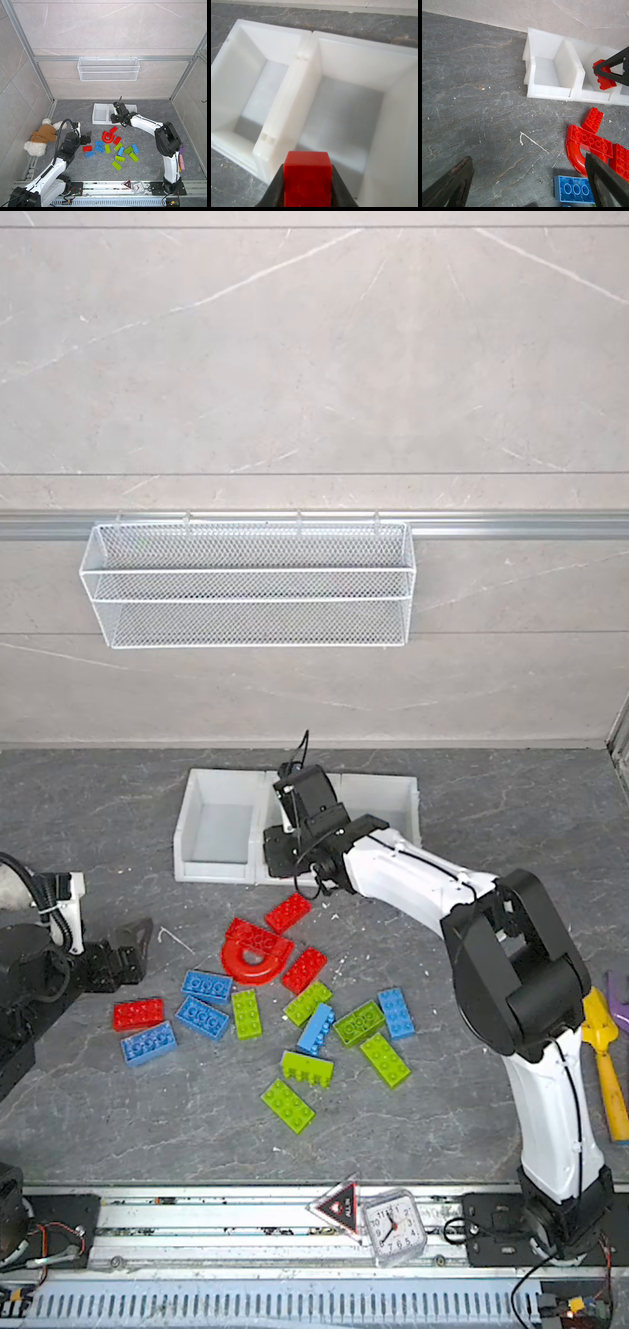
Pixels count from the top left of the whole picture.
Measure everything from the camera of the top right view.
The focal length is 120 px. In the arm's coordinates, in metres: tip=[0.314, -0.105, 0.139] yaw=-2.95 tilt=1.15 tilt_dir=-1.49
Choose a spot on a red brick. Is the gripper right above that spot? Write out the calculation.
Red brick: at (604, 79)
Going straight down, the gripper lands at: (511, 181)
Offset right in the image ≈ 0.179 m
Offset up in the image ≈ 0.171 m
Image right, in the arm's axes = (cos(yaw), sin(yaw)) = (cos(-2.95), sin(-2.95)) = (-0.982, -0.190)
Image up, in the arm's axes = (-sin(yaw), cos(yaw)) = (0.190, -0.982)
Move = offset right · image right + offset up · image up = 0.179 · (-0.982, -0.190) + 0.171 · (0.190, -0.982) = (-0.143, -0.202) m
Goal = tip + move = (0.314, -0.105) + (-0.143, -0.202) = (0.171, -0.307) m
Distance to move = √((-0.143)² + (-0.202)²) = 0.247 m
Lined up (within 0.02 m)? 0.247 ≥ 0.02, so no
